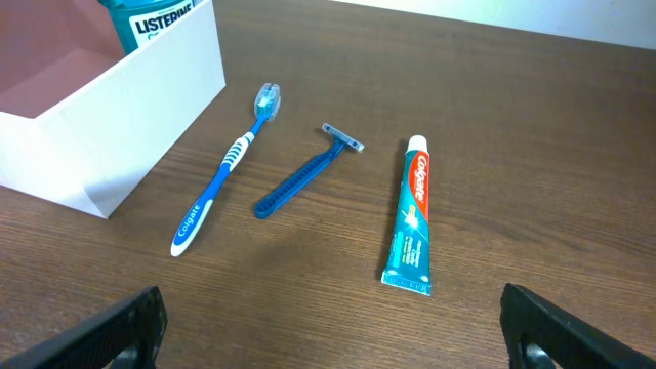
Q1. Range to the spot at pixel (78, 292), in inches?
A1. The depth is 8.4 inches.

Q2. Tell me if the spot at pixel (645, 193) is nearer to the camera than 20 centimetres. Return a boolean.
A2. false

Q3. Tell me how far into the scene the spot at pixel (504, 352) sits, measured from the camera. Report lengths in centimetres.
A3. It's about 20.9 centimetres away.

